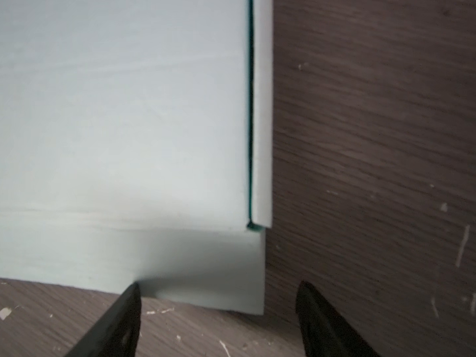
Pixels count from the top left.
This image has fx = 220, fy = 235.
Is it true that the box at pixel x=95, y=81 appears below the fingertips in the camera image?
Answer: No.
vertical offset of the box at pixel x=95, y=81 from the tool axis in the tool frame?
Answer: Go 7.9cm up.
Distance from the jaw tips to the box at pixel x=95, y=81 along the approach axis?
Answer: 1.2cm in the pointing direction.
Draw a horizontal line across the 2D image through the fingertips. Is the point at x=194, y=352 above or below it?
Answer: The point at x=194, y=352 appears below the fingertips in the 2D image.
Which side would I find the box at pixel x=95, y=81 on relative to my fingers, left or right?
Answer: My answer: left.
